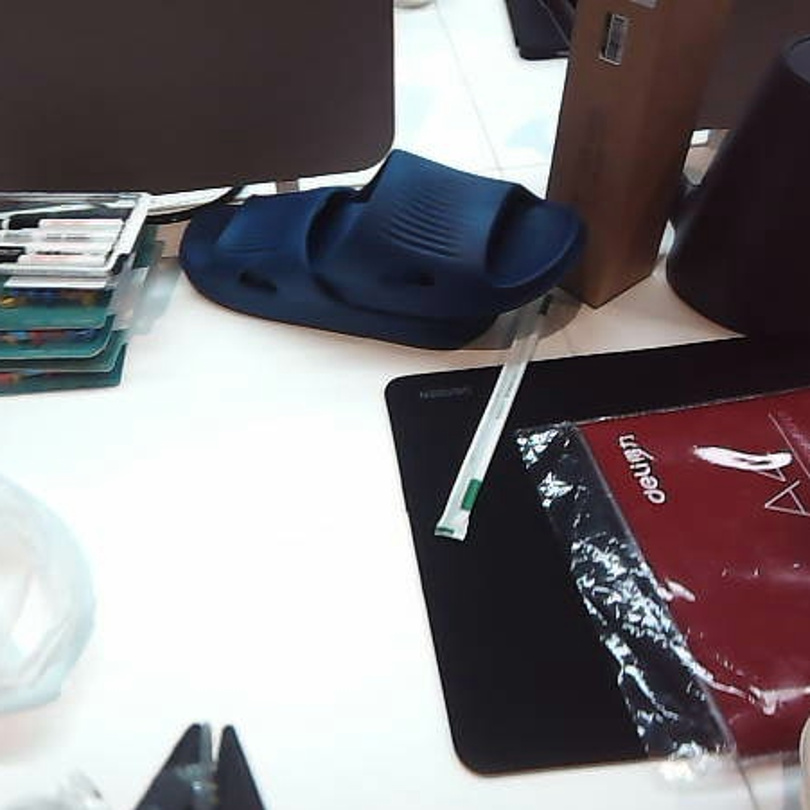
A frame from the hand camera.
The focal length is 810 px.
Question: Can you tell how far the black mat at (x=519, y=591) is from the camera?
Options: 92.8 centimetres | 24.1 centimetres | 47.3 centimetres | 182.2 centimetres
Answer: 47.3 centimetres

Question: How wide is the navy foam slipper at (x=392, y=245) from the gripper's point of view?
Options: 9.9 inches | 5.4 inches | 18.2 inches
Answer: 5.4 inches

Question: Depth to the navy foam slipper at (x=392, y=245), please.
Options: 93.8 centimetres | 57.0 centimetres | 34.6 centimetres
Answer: 57.0 centimetres

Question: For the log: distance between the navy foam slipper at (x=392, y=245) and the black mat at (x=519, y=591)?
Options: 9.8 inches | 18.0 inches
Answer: 9.8 inches

